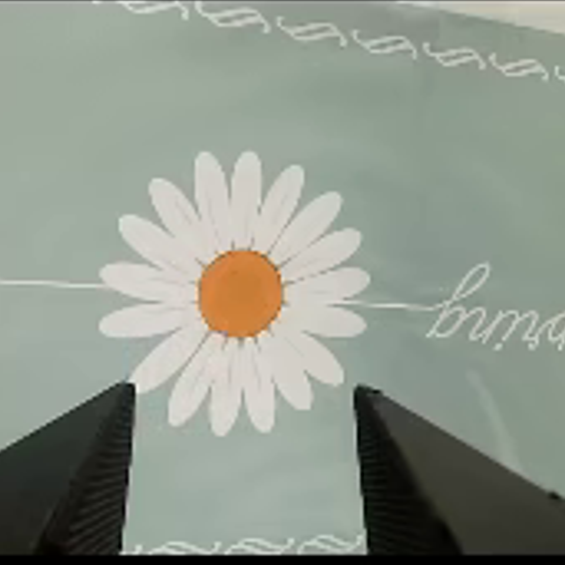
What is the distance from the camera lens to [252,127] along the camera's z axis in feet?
1.09

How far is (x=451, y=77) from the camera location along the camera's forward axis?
1.185 ft

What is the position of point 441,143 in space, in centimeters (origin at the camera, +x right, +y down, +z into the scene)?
(7.2, -6.3, 36.3)

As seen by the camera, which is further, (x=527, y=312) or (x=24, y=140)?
(x=527, y=312)

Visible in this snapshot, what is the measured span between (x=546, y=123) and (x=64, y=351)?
0.24 metres

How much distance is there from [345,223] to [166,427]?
11.7 cm

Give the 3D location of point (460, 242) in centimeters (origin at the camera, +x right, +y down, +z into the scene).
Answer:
(8.3, -1.8, 37.1)

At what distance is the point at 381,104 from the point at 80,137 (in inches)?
5.16

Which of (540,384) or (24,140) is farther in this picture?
(540,384)

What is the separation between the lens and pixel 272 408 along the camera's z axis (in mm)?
346

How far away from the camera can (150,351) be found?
32.5cm

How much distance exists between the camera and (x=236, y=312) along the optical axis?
0.34 metres

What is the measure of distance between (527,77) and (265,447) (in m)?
0.21

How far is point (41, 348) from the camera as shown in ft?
1.02

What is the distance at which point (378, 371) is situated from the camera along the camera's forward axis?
0.36 meters

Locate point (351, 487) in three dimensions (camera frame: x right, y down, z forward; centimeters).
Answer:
(3.2, 9.4, 36.3)

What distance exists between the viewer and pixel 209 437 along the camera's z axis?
337 mm

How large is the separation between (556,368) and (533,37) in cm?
15.9

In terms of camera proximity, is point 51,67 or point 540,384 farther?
point 540,384

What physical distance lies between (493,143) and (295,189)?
10.1cm

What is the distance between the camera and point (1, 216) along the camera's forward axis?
0.30 meters
